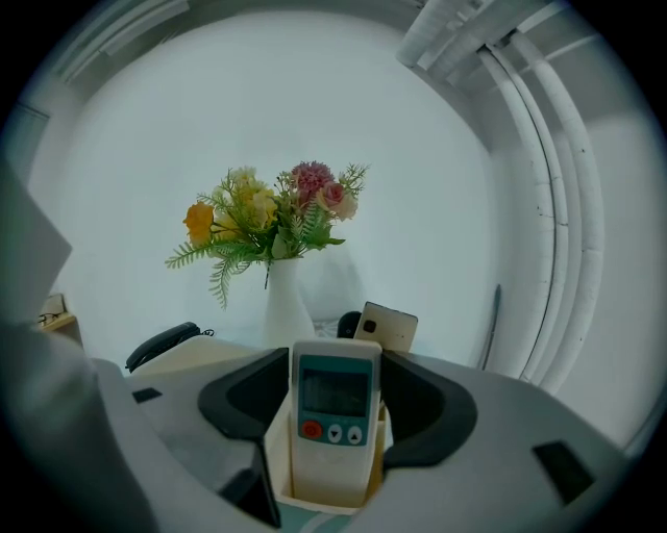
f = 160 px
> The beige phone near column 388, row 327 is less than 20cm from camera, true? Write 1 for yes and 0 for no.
1
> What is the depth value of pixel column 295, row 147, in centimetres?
39.4cm
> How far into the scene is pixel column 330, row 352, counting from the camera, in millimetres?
92mm
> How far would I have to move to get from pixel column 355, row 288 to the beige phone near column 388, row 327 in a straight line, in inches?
14.7in
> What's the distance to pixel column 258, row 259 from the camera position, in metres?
0.202m
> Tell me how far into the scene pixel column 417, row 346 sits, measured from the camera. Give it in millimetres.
307mm
